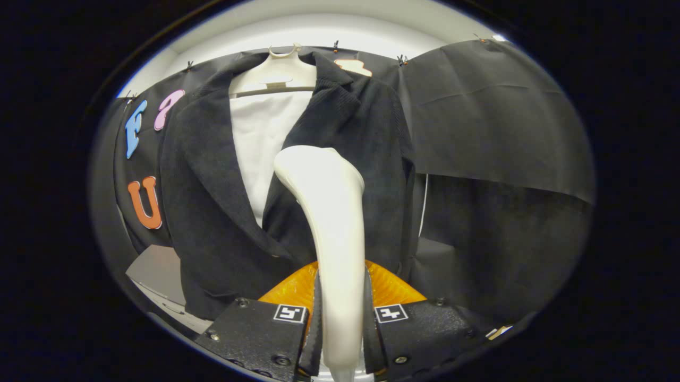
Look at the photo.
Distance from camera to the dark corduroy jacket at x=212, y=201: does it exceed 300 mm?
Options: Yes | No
No
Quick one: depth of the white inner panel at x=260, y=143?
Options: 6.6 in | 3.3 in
6.6 in
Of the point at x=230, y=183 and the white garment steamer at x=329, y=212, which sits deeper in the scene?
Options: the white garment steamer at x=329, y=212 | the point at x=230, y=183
the point at x=230, y=183
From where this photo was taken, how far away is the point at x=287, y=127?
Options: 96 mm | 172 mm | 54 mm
172 mm
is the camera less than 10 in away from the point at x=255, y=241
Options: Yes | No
Yes
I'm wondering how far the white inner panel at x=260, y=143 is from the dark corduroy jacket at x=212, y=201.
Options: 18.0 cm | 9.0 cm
9.0 cm
